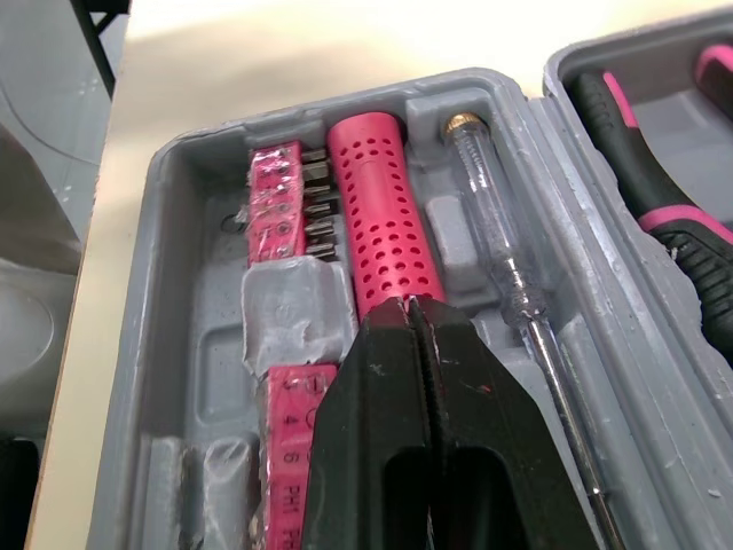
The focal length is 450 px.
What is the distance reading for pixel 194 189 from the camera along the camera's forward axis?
0.151 metres

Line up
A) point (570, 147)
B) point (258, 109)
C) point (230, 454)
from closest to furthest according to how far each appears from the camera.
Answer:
point (230, 454)
point (570, 147)
point (258, 109)

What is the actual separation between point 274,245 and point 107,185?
0.093 meters

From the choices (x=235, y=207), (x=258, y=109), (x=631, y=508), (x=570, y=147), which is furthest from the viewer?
(x=258, y=109)

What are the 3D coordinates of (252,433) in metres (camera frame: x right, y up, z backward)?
(-0.028, -0.037, -0.107)

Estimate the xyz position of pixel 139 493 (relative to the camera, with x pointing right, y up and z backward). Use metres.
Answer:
(-0.052, -0.048, -0.100)

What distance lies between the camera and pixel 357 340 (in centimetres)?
8.1

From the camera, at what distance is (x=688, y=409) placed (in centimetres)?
8.7

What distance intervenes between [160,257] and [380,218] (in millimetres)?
65

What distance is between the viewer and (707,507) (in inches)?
3.12

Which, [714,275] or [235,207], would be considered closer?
[714,275]

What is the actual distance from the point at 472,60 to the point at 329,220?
0.090 meters

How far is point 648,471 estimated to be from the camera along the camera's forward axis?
0.084 metres

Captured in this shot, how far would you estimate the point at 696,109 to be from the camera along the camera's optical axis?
0.136m

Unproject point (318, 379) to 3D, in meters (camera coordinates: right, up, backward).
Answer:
(-0.012, -0.023, -0.104)

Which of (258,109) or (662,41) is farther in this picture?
(258,109)

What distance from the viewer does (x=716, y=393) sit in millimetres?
88

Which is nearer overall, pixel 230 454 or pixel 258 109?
pixel 230 454

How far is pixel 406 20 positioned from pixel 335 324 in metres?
0.146

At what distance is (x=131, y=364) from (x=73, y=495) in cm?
4.0

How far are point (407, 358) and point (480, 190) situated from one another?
0.074 metres

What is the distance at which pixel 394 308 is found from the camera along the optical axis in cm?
9.7

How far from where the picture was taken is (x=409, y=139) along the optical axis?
0.477 feet
